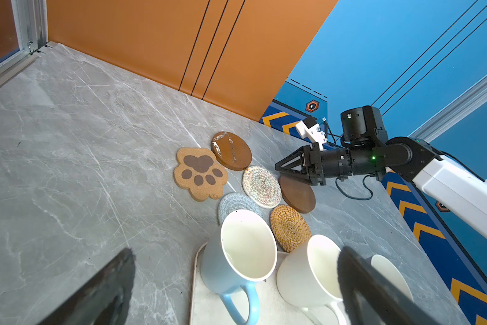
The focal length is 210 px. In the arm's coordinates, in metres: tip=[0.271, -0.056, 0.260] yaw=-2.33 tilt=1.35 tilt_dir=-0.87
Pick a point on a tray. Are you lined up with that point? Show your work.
Tray: pixel (210, 314)
Where the gripper would land if lowered straight down: below the image
Gap right in the image ≈ 0.092 m
Gap up in the image ≈ 0.036 m
Image right, in the arm's axes = (cos(yaw), sin(yaw)) = (cos(-2.33), sin(-2.33)) = (-0.688, -0.725)
Image up, in the arm's axes = (-sin(yaw), cos(yaw)) = (0.725, -0.688)
Move = gap right × image right + gap up × image up = 0.092 × (-0.688, -0.725) + 0.036 × (0.725, -0.688) = (-0.037, -0.091) m
New position = tip + move = (0.271, -0.056) + (-0.037, -0.091) = (0.234, -0.147) m
Distance to move = √((-0.037)² + (-0.091)²) = 0.098 m
Lined up (within 0.02 m)? 0.098 ≥ 0.02, so no
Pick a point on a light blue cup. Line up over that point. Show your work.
Light blue cup: pixel (239, 256)
Where the gripper would land if lowered straight down: below the image
Gap right in the image ≈ 0.122 m
Gap up in the image ≈ 0.102 m
Image right, in the arm's axes = (cos(yaw), sin(yaw)) = (cos(-2.33), sin(-2.33)) = (-0.688, -0.725)
Image up, in the arm's axes = (-sin(yaw), cos(yaw)) = (0.725, -0.688)
Move = gap right × image right + gap up × image up = 0.122 × (-0.688, -0.725) + 0.102 × (0.725, -0.688) = (-0.010, -0.159) m
New position = tip + move = (0.271, -0.056) + (-0.010, -0.159) = (0.261, -0.215) m
Distance to move = √((-0.010)² + (-0.159)²) = 0.159 m
Lined up to begin with (within 0.02 m)? 0.159 ≥ 0.02, so no
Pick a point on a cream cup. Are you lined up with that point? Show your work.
Cream cup: pixel (310, 270)
Where the gripper would land if lowered straight down: below the image
Gap right in the image ≈ 0.194 m
Gap up in the image ≈ 0.073 m
Image right, in the arm's axes = (cos(yaw), sin(yaw)) = (cos(-2.33), sin(-2.33)) = (-0.688, -0.725)
Image up, in the arm's axes = (-sin(yaw), cos(yaw)) = (0.725, -0.688)
Move = gap right × image right + gap up × image up = 0.194 × (-0.688, -0.725) + 0.073 × (0.725, -0.688) = (-0.081, -0.191) m
New position = tip + move = (0.271, -0.056) + (-0.081, -0.191) = (0.190, -0.247) m
Distance to move = √((-0.081)² + (-0.191)²) = 0.207 m
Lined up (within 0.02 m)? 0.207 ≥ 0.02, so no
